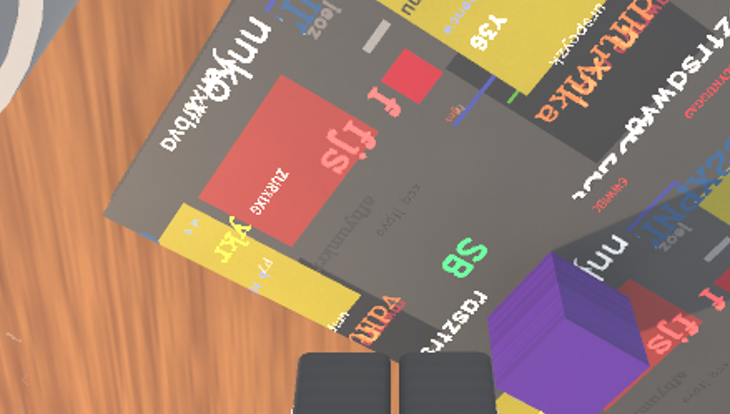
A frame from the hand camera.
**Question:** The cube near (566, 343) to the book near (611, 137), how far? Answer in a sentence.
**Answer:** I get 5.4cm.

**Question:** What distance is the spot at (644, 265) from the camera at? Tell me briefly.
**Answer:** 28.0cm from the camera.

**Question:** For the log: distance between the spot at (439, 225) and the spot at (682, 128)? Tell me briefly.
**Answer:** Around 6.9cm, point to point.

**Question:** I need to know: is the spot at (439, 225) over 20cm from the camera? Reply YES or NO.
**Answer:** YES

